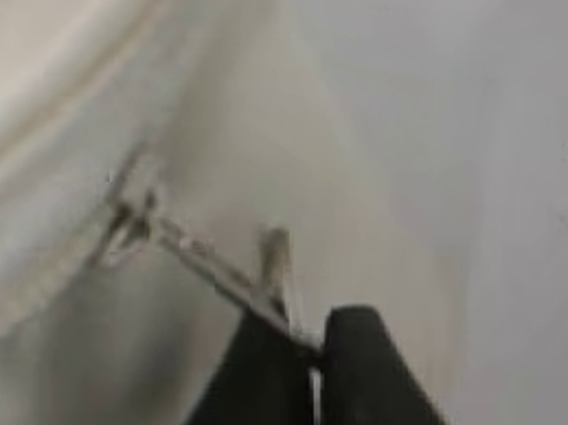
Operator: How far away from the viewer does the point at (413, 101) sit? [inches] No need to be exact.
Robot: I'd say 9 in.
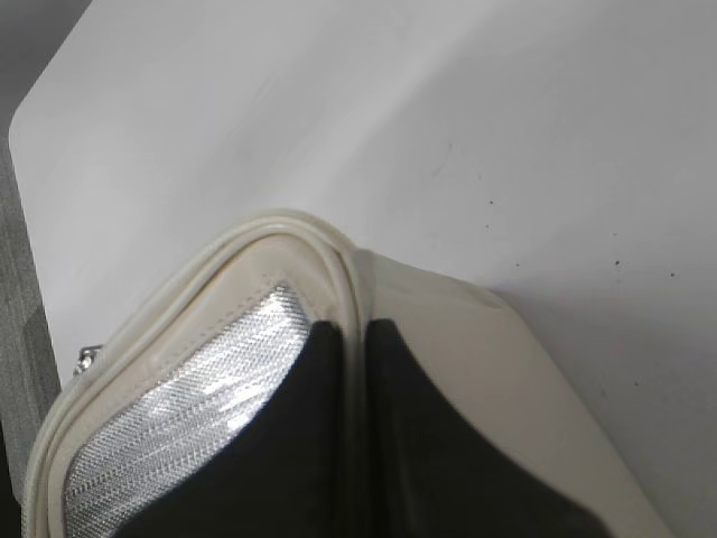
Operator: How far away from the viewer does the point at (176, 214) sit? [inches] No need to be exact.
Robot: I'd say 15 in.
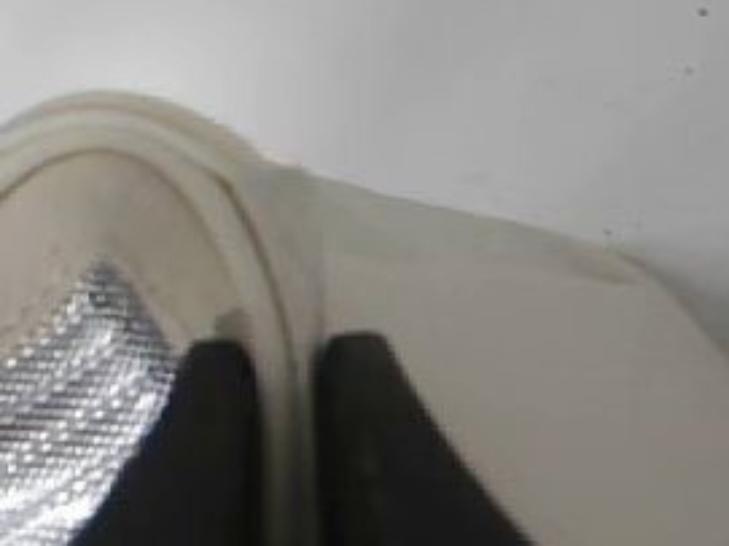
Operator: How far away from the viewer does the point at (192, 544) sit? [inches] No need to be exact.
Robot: I'd say 3 in.
